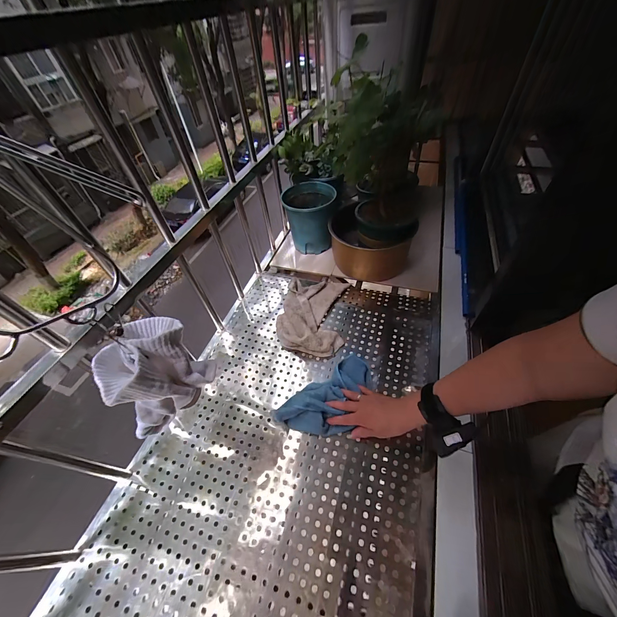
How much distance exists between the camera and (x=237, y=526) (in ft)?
1.474

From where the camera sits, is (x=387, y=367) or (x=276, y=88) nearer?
(x=387, y=367)

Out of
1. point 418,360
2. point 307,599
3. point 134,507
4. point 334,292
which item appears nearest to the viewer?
point 307,599

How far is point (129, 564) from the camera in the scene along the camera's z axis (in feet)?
1.401

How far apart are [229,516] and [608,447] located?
508 millimetres

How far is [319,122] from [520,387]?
94.7 centimetres

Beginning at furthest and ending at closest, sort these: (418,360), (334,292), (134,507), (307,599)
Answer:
(334,292), (418,360), (134,507), (307,599)

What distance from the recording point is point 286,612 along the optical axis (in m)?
0.384

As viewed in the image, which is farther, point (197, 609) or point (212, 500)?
point (212, 500)

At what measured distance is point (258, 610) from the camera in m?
0.388

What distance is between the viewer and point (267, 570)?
41.5 cm

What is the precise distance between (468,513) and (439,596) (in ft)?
0.393

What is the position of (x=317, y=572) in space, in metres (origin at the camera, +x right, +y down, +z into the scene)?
(0.014, 0.397, 0.406)

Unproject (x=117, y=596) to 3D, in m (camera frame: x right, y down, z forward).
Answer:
(-0.284, 0.429, 0.404)

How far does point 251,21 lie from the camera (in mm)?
556

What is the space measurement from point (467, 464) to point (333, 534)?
26.1 centimetres

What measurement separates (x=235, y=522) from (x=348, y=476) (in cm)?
20.3

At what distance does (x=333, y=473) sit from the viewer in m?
0.482

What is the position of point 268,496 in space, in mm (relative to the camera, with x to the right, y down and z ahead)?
(-71, 331, 473)

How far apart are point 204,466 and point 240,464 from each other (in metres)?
0.070

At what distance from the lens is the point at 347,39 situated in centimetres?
80.0

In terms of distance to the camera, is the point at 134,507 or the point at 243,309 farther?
the point at 243,309

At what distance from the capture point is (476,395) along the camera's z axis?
1.257ft
